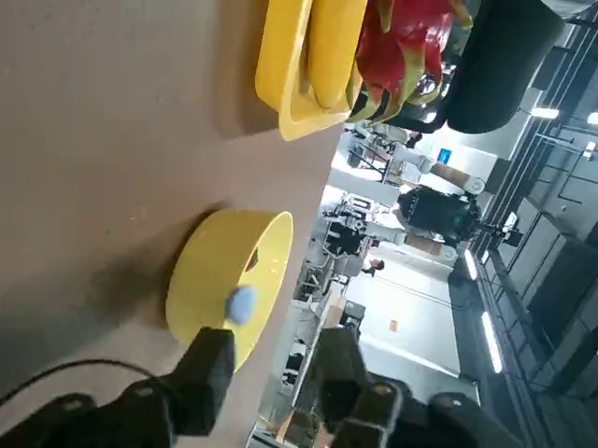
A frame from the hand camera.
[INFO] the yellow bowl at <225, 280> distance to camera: 0.20 meters
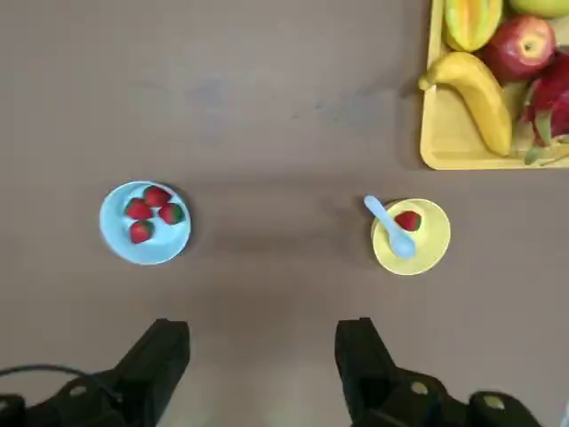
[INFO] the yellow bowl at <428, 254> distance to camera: 0.53 meters
